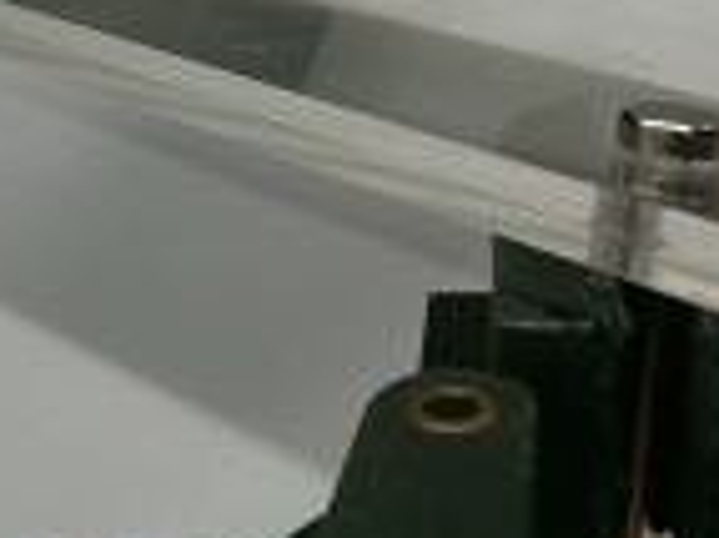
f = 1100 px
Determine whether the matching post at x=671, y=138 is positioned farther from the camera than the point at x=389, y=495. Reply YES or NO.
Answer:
YES
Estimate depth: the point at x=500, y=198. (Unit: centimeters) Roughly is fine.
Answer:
I'd estimate 8 centimeters.
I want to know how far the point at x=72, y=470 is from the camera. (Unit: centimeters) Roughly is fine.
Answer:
About 23 centimeters.
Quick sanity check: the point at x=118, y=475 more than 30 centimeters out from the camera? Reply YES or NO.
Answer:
NO
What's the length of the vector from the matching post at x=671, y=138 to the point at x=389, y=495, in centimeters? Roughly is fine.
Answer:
About 4 centimeters.
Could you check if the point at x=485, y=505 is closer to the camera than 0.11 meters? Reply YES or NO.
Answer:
YES
